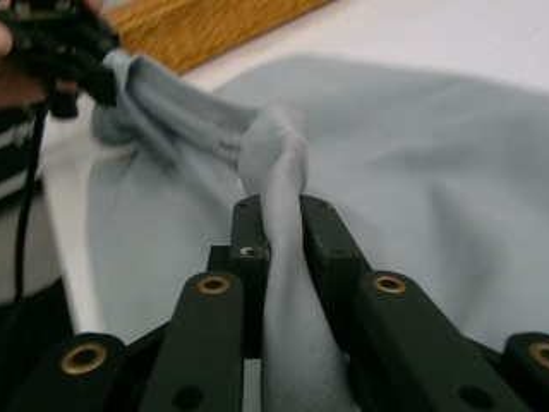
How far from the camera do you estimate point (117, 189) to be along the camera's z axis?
289 mm

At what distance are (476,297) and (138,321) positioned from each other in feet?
0.49

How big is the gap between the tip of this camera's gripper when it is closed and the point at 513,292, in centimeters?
8.2

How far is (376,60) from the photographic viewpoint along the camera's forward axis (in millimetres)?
347

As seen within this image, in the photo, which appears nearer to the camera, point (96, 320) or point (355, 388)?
point (355, 388)

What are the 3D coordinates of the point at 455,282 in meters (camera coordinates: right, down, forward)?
(0.067, 0.028, 0.144)

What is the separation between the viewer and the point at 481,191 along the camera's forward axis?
18.9 cm

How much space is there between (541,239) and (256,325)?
13.2 centimetres

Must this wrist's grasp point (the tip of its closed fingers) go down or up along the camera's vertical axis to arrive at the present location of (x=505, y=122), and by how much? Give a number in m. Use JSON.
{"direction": "up", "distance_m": 0.054}

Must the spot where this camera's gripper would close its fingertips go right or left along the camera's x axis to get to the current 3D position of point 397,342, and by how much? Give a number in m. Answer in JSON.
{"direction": "right", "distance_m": 0.018}

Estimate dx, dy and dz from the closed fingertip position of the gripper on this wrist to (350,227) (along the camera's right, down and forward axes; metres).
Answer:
(0.038, 0.005, 0.078)

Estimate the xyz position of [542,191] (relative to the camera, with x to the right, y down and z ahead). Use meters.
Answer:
(0.123, -0.007, 0.181)

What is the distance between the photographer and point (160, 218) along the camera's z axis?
0.24 m

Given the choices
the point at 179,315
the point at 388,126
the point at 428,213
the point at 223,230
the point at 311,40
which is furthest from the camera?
the point at 311,40

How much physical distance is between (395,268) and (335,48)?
0.996 ft

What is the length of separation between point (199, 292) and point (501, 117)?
0.745ft

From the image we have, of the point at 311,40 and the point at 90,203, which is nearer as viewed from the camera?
the point at 90,203

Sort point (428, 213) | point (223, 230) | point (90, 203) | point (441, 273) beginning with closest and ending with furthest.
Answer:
1. point (441, 273)
2. point (428, 213)
3. point (223, 230)
4. point (90, 203)

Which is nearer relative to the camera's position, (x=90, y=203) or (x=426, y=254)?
(x=426, y=254)

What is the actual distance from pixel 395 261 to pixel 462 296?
36 mm

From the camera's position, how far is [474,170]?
0.664 ft

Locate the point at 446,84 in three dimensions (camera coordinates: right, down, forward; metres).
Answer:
(0.119, -0.084, 0.266)

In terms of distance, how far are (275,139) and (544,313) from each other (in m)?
0.11

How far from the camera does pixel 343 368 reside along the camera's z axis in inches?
2.91

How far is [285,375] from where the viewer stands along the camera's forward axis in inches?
2.78

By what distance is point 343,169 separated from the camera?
0.763 feet

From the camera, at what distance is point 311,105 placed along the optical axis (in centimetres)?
30.1
